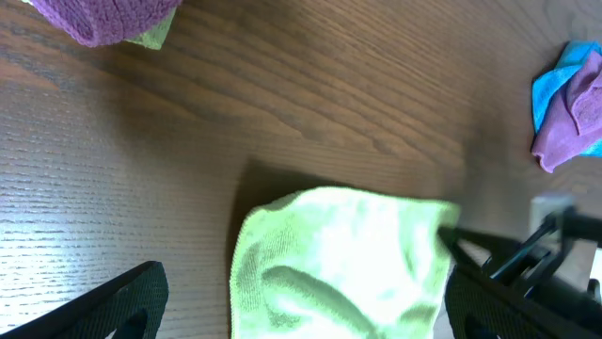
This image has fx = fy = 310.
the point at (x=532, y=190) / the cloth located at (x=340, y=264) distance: 421 mm
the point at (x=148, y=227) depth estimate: 198 mm
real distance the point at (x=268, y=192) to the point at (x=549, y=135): 478 mm
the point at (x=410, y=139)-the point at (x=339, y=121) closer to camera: The point at (x=339, y=121)
